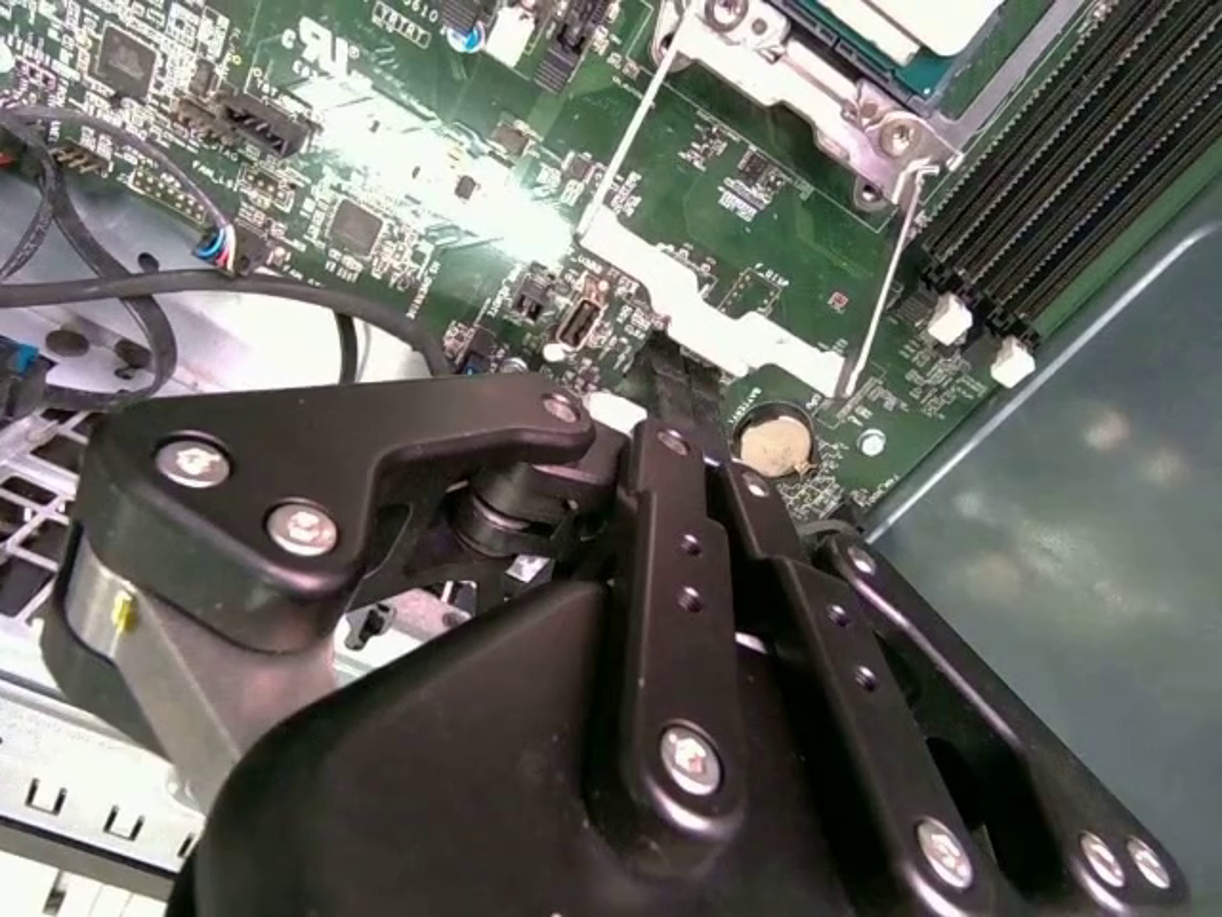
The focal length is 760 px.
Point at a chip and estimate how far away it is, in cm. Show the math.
Pixel: (125, 65)
Opposite edges: (112, 89), (136, 41)
Span in pixels = sqrt((136 - 112)^2 + (89 - 41)^2) = 54 px
True span: about 1.2 cm
Distance = focal length * true span / span in pixels = 760 * 1.2 / 54 = 16.9 cm
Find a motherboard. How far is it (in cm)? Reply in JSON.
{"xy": [854, 201], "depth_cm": 17.6}
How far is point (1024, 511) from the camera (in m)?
0.202
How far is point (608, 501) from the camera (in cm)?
11.4
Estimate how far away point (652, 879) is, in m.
0.059
